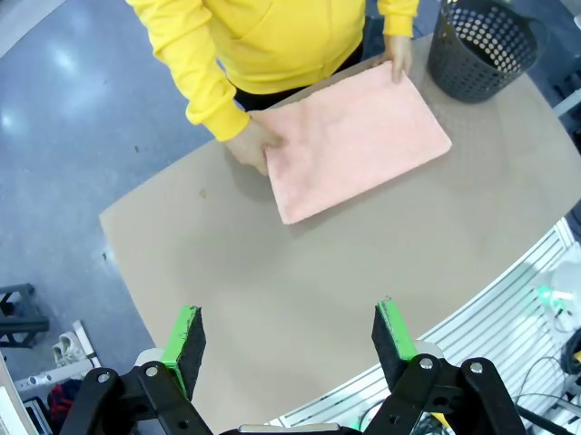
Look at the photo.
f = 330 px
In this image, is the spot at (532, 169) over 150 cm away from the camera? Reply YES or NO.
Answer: NO
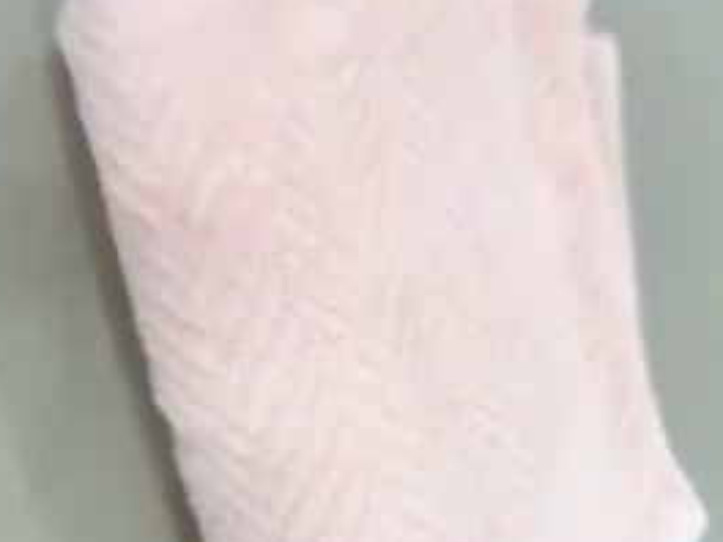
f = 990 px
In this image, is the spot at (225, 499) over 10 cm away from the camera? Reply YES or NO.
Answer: YES
